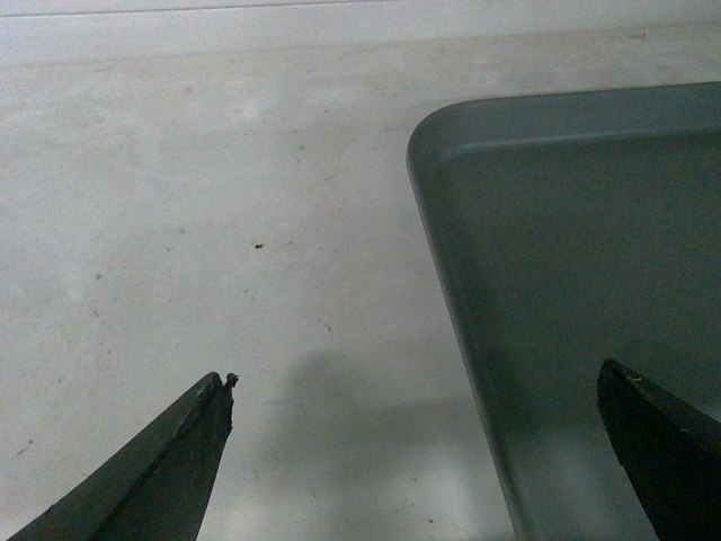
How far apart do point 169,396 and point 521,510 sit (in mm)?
92

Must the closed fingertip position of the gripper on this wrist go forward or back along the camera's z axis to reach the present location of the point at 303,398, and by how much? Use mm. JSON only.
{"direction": "forward", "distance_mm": 21}

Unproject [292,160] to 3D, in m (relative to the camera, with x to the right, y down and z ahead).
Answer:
(-0.031, -0.048, 0.183)

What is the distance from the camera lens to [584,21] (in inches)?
9.87

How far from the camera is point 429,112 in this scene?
0.208 m

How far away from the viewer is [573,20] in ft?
0.817

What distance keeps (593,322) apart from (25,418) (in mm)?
156

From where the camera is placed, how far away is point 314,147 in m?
0.189

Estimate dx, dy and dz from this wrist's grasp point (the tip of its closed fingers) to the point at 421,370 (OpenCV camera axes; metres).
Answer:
(0.006, 0.003, 0.026)

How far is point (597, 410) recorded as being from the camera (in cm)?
11.5

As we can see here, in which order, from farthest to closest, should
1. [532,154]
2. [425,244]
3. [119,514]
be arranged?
[532,154], [425,244], [119,514]

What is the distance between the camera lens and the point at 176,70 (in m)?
0.225

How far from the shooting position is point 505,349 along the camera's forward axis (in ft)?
0.416

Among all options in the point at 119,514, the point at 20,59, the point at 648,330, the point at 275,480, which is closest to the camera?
the point at 119,514

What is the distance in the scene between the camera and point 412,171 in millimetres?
165

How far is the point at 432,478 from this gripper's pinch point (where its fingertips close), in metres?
0.027

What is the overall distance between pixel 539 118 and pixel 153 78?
0.180 m

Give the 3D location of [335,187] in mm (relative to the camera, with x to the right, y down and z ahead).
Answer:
(-13, -35, 173)

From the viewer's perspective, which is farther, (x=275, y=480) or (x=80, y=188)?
(x=80, y=188)

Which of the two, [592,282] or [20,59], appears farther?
[20,59]

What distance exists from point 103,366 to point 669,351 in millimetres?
159

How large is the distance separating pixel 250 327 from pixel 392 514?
0.212 feet

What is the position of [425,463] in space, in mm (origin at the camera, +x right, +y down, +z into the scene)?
(14, 45, 111)

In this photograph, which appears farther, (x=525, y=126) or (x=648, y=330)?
(x=525, y=126)

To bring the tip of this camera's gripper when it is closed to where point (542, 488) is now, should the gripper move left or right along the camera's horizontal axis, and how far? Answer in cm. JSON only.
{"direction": "right", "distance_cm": 3.2}

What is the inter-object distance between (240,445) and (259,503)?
0.58 inches

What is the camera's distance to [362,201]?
169 millimetres
